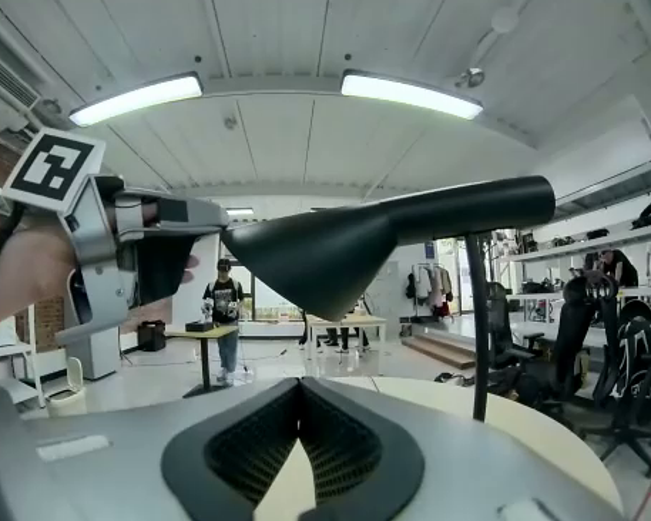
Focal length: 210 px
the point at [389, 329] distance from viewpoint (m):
3.99
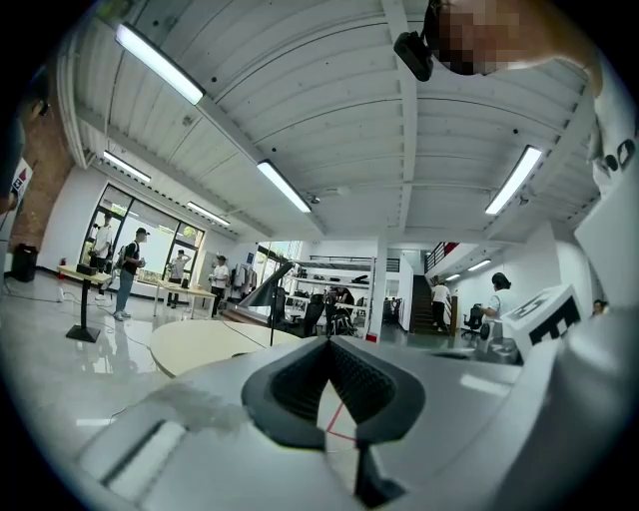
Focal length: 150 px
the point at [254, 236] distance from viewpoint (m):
4.08
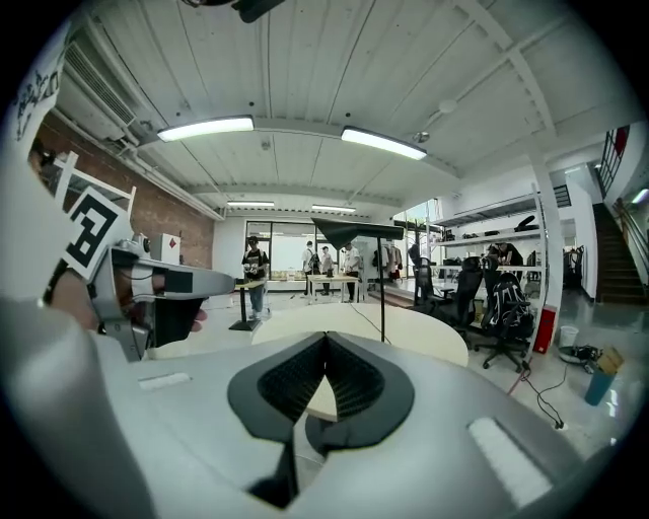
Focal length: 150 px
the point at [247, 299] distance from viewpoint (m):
3.23
